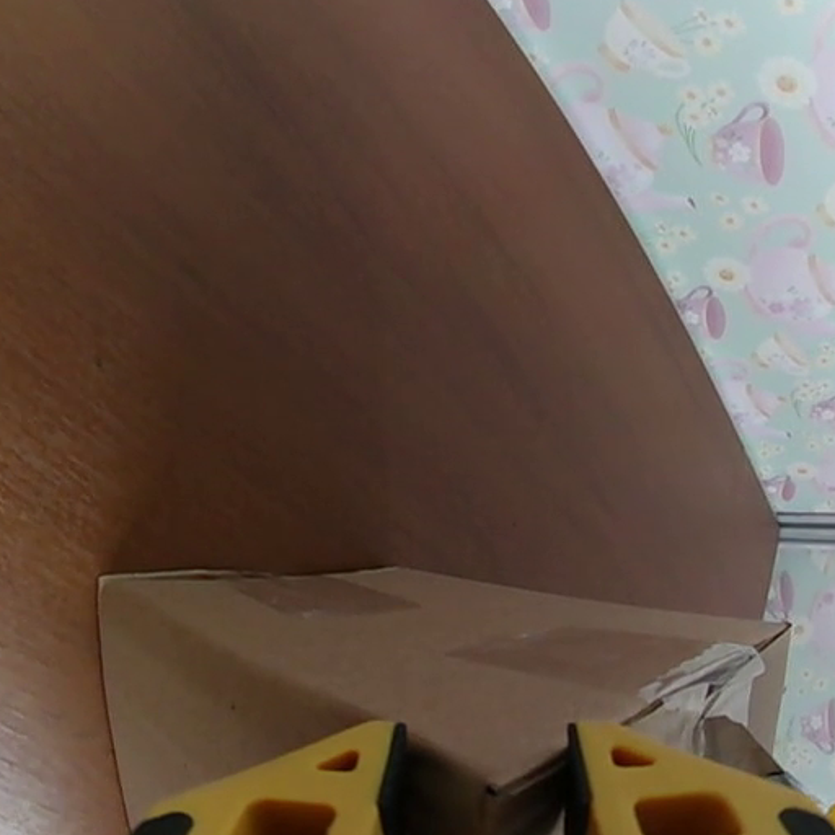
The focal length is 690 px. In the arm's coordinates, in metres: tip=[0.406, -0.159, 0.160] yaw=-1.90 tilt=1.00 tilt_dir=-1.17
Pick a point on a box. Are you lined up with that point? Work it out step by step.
Box: at (230, 671)
Spot straight below the gripper: (468, 728)
Offset right in the picture ≈ -0.006 m
Offset up in the picture ≈ -0.004 m
Picture right, in the arm's axes = (cos(yaw), sin(yaw)) = (cos(-1.90), sin(-1.90)) = (-0.323, -0.946)
Picture up, in the arm's axes = (-sin(yaw), cos(yaw)) = (0.946, -0.323)
Move = offset right × picture right + offset up × picture up = -0.006 × (-0.323, -0.946) + (-0.004) × (0.946, -0.323) = (-0.002, 0.007) m
New position = tip + move = (0.406, -0.159) + (-0.002, 0.007) = (0.404, -0.152) m
Distance to move = √((-0.002)² + 0.007²) = 0.007 m
Lined up (within 0.02 m)? 0.007 < 0.02, so yes
